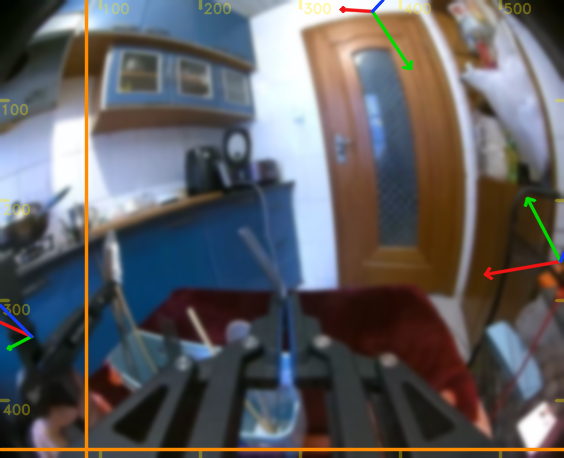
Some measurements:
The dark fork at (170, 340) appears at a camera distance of 17.0 cm.
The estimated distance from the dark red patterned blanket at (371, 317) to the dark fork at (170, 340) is 29.6 cm.
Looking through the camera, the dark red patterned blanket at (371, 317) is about 32.4 cm away.
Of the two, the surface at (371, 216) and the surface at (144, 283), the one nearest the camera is the surface at (144, 283).
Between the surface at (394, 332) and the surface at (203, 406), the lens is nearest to the surface at (203, 406).
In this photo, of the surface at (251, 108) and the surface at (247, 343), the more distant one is the surface at (251, 108).
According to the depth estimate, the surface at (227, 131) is 127.8 cm from the camera.
